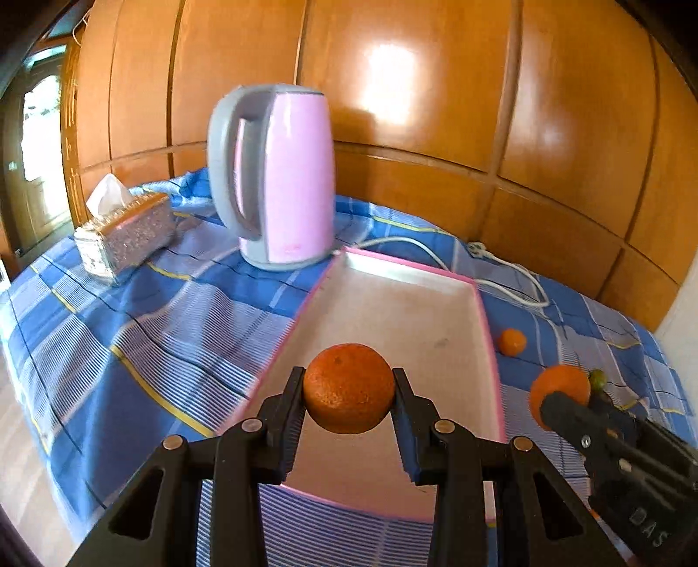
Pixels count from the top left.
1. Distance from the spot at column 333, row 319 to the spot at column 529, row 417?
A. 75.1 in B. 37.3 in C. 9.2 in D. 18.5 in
C. 9.2 in
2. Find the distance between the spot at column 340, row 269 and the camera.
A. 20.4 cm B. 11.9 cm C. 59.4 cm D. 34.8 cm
D. 34.8 cm
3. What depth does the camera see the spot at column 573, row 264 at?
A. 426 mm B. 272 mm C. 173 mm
A. 426 mm
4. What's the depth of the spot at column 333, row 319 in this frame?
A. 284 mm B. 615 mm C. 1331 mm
A. 284 mm
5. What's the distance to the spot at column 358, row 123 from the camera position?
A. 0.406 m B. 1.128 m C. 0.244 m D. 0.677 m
A. 0.406 m
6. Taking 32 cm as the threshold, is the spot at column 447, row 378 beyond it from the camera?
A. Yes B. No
B. No
